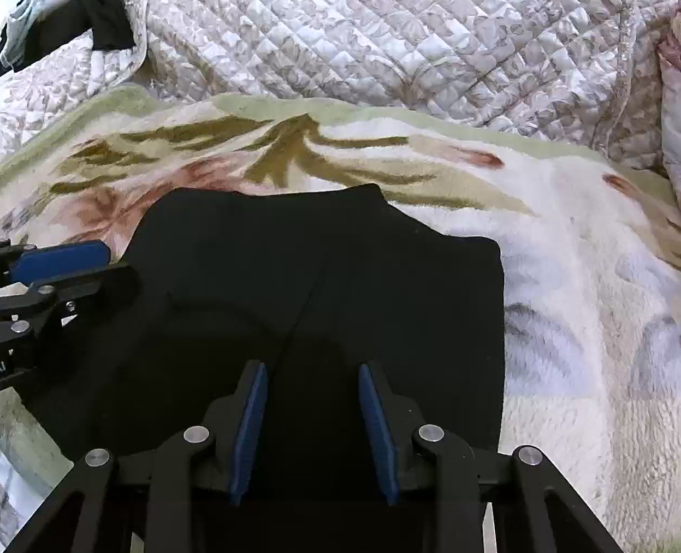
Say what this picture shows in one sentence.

A piece of black fabric lies on a fuzzy floral blanket, with black gripper jaws with blue pads reaching in over it.

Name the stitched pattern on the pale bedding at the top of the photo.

Diamond-shaped quilting

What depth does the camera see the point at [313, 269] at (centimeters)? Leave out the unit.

16.0

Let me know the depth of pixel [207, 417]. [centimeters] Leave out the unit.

7.9

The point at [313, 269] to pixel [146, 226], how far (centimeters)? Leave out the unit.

10.7

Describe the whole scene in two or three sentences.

A black piece of cloth, perhaps a garment, is laid out on a soft cream blanket with green, brown and reddish floral designs. Behind it is pale quilted bedding, with some dark fabric in the top left corner. The black jaws of a gripper with blue pads come in from the bottom, and a similar black and blue mechanism reaches in from the left.

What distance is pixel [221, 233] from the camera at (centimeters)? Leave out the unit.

17.4

